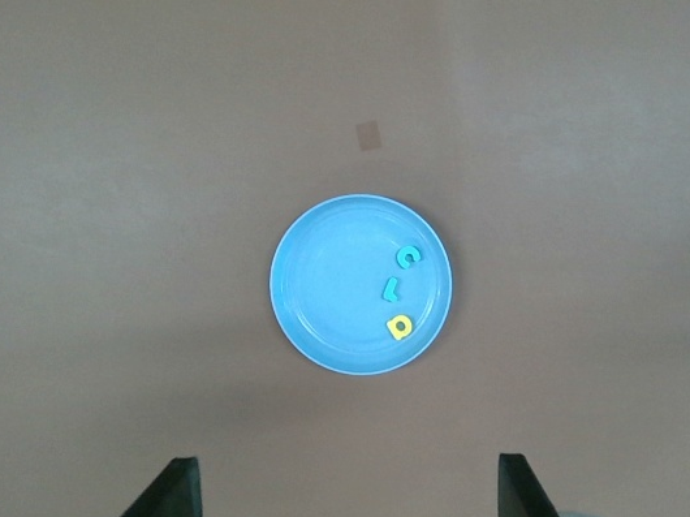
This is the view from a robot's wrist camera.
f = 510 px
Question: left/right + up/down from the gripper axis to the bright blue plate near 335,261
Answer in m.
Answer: left: 0.045 / up: 0.044

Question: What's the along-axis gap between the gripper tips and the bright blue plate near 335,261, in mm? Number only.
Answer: 402

